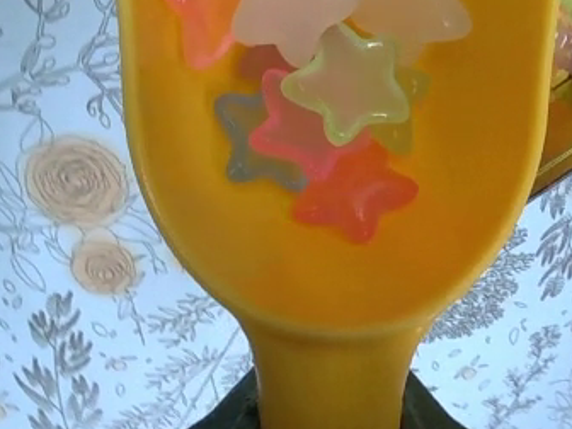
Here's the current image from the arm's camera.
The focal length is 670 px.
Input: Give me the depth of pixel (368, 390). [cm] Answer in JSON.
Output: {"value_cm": 9.7}
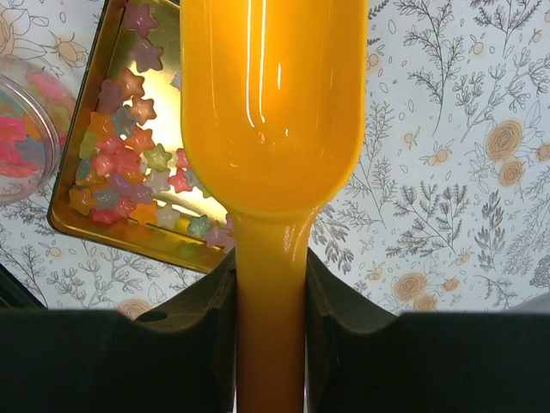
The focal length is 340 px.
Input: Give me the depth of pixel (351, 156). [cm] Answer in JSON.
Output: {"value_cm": 9.5}
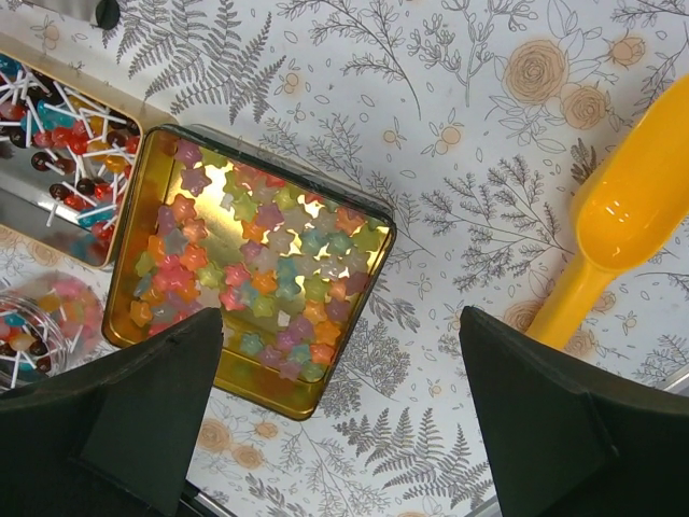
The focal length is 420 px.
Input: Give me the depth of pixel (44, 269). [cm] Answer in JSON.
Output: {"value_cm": 36.4}
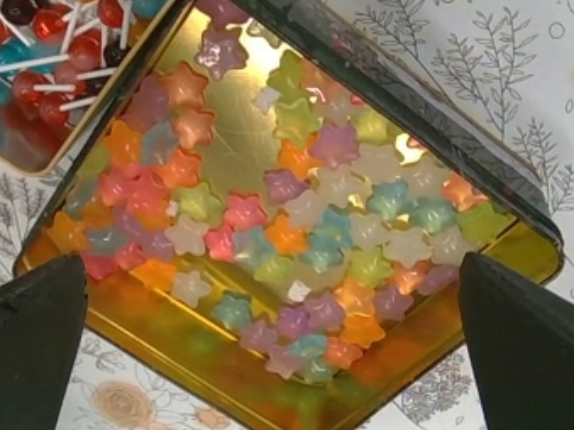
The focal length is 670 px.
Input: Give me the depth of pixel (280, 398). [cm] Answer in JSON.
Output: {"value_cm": 34.8}
